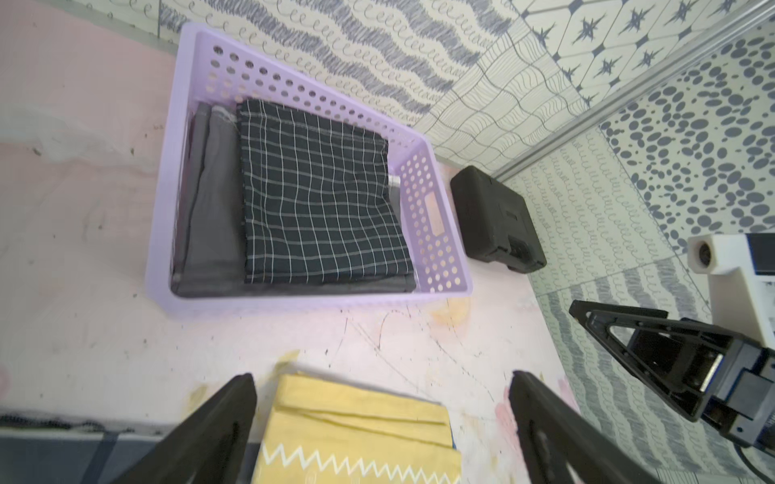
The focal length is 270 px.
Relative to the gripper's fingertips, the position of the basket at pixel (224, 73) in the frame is higher.
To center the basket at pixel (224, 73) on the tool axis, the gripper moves 17 cm to the left and 10 cm up.
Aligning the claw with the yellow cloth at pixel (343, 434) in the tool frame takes 4 cm to the left and 18 cm down.
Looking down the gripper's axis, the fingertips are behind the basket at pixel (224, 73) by 27 cm.
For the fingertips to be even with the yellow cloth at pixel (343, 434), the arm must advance 8 cm.
